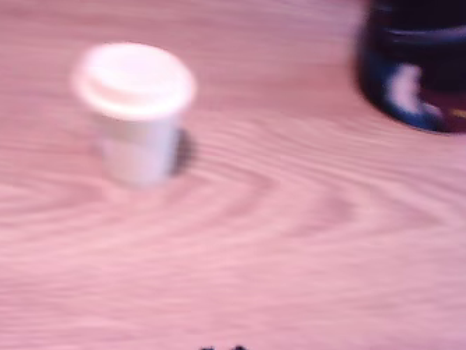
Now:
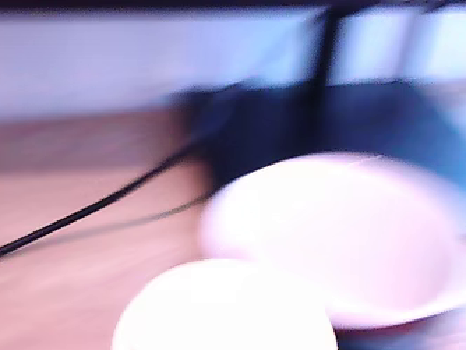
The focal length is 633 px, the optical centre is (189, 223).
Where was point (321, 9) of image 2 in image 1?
out of view
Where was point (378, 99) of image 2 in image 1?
out of view
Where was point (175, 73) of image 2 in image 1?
out of view
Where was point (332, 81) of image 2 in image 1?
out of view
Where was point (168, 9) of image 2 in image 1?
out of view
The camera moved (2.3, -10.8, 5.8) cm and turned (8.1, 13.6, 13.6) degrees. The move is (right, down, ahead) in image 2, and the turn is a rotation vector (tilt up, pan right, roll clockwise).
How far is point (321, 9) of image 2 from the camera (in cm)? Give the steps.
Match in image 1: out of view, so can't triangulate
Depth: about 30.0 cm
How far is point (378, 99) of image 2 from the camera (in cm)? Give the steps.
Match in image 1: out of view, so can't triangulate
Depth: about 47.6 cm
